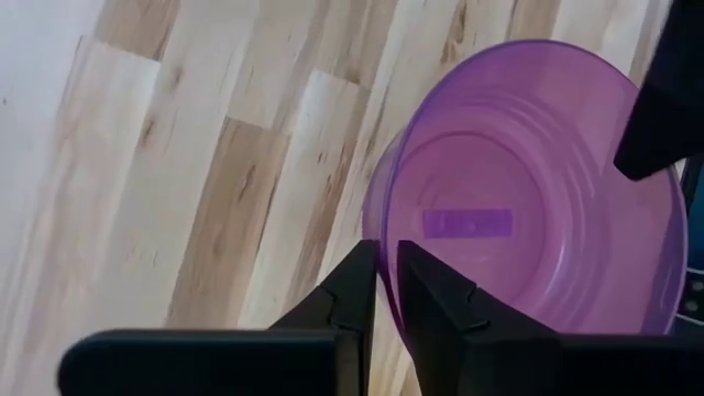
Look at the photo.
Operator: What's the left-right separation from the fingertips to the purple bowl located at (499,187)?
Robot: 4.9 centimetres right
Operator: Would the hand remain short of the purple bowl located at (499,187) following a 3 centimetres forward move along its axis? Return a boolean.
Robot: true
